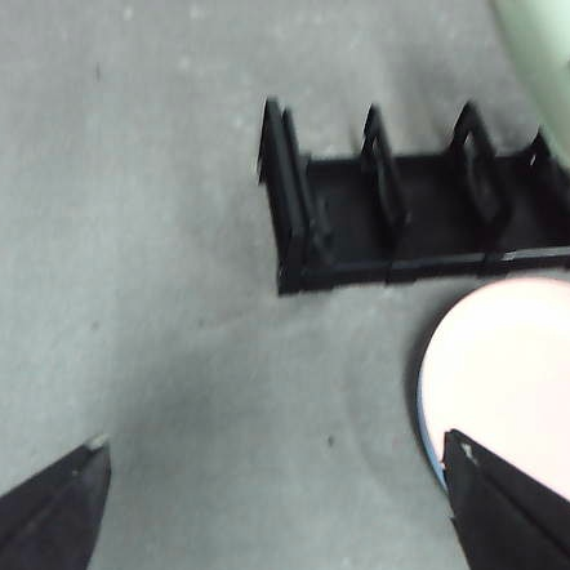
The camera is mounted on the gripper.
[request] Check the distance from my fingertips to the pink plate at (565, 388).
[reply] 359 mm from the fingertips.
[request] Side offset from my fingertips to the rack at (436, 213)?
[reply] Just about 127 mm to the right.
[request] Robot self-check: advance 840 mm in gripper direction; still short of the rack at (436, 213)? True or false?
[reply] false
